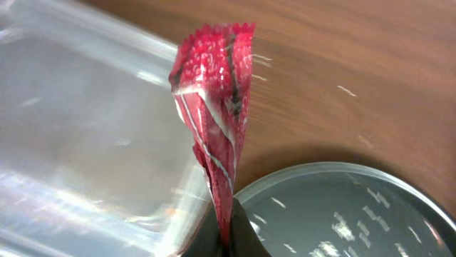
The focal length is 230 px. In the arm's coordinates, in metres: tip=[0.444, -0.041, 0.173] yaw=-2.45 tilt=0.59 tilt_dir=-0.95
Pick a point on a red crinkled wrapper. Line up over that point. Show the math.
Red crinkled wrapper: at (211, 73)
Going straight down, the gripper lands at: (220, 178)
Gap right in the picture ~ -0.006 m
Gap up in the picture ~ 0.052 m
Picture right, in the arm's axes = (cos(yaw), sin(yaw)) = (cos(-2.45), sin(-2.45)) = (-0.770, -0.638)
Picture up, in the arm's axes = (-sin(yaw), cos(yaw)) = (0.638, -0.770)
Move = gap right * picture right + gap up * picture up = -0.006 * (-0.770, -0.638) + 0.052 * (0.638, -0.770) = (0.038, -0.036) m
Goal = tip + move = (0.444, -0.041) + (0.038, -0.036) = (0.482, -0.077) m
Distance to move = sqrt(0.038**2 + (-0.036)**2) = 0.052 m
Lined up to begin with (within 0.02 m)? 0.052 >= 0.02, so no
